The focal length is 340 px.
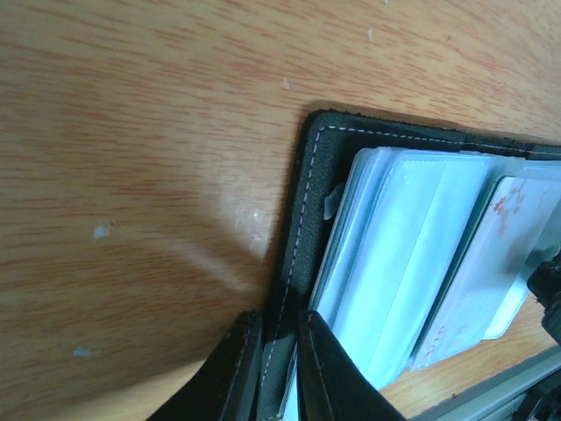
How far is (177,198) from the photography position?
2.75 inches

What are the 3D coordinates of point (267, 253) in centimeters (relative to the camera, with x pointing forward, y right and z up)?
(8.8, -0.3, -1.2)

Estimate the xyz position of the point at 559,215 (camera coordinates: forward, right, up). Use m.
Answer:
(0.151, 0.126, -0.003)

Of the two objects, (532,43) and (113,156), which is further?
(532,43)

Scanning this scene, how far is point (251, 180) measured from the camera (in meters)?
0.077

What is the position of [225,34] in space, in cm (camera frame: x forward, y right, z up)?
(6.2, -0.9, 3.1)

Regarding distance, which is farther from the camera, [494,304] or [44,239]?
[494,304]

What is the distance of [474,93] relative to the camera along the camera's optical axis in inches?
4.09

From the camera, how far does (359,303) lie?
10.0 centimetres

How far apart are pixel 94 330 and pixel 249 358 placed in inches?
1.33

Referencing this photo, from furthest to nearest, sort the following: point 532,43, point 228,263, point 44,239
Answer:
point 532,43
point 228,263
point 44,239

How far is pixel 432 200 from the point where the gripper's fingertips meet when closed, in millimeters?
57

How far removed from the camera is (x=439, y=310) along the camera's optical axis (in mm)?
131

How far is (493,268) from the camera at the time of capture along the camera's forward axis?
0.139 meters

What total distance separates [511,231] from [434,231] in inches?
1.95

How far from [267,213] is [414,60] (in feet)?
0.176

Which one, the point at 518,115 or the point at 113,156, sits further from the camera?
the point at 518,115

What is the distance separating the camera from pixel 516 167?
0.119 meters

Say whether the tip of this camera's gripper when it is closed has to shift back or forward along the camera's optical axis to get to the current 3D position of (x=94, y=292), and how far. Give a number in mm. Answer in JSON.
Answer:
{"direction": "back", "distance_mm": 26}

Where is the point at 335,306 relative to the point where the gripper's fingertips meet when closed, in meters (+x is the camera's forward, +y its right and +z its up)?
(0.003, 0.016, 0.006)

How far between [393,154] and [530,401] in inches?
14.93

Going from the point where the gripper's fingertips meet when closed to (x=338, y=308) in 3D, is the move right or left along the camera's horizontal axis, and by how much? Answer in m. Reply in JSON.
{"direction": "right", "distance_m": 0.017}

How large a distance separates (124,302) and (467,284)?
124mm

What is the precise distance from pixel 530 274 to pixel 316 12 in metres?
0.164

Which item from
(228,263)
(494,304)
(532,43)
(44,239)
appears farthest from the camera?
(494,304)

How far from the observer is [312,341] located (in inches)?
2.89

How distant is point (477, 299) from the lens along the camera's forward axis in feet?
0.476
